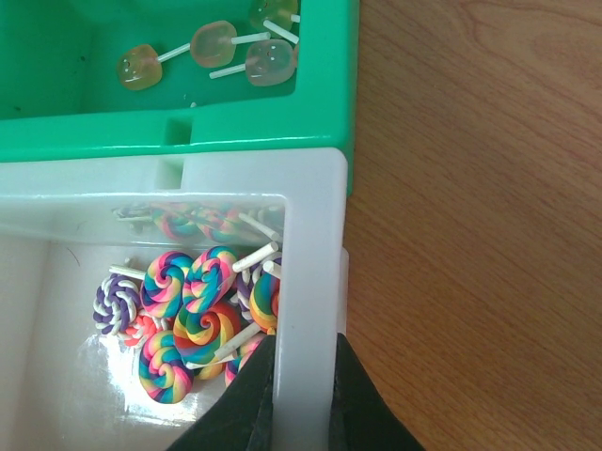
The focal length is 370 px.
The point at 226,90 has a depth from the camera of 0.17 metres.
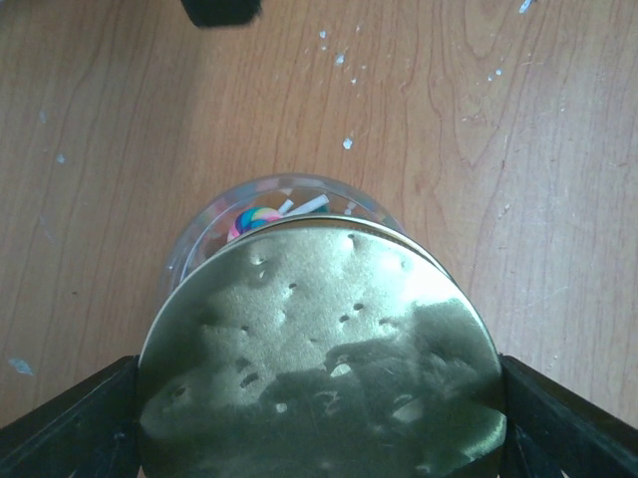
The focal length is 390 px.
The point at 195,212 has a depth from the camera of 0.18 metres.
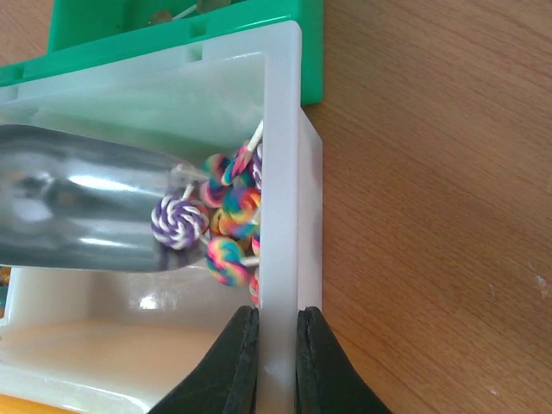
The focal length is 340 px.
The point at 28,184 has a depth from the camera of 0.15 metres.
